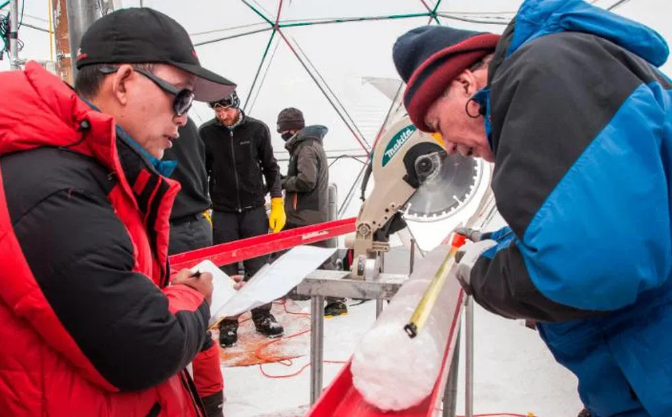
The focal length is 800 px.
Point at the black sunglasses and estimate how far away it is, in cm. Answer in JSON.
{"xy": [167, 87], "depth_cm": 139.5}
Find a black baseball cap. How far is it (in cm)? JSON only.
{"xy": [148, 48], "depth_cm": 138.1}
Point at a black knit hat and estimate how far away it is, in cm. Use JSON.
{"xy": [436, 62], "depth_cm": 138.0}
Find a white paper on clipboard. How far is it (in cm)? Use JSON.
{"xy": [261, 281], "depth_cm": 161.9}
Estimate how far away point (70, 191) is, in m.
1.21
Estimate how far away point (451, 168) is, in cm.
208.6
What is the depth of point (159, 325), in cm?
128.6
